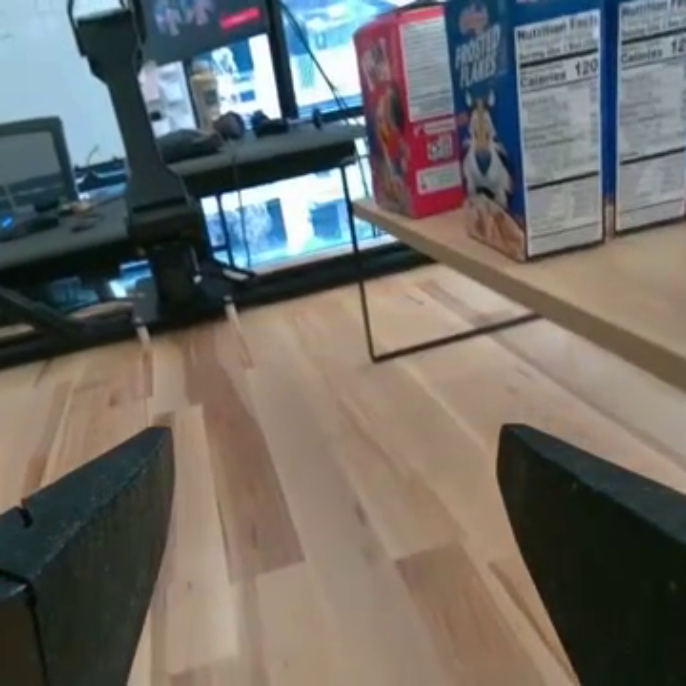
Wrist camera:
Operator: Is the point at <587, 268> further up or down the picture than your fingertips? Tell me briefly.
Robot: The point at <587, 268> is further up in the picture.
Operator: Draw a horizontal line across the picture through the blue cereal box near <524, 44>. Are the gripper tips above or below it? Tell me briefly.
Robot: In the picture, the gripper tips are below the blue cereal box near <524, 44>.
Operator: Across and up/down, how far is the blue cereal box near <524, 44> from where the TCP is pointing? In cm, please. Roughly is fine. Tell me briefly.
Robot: Slide 9 centimeters right and 8 centimeters up.
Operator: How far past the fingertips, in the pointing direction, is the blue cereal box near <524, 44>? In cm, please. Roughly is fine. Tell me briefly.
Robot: Roughly 18 centimeters.
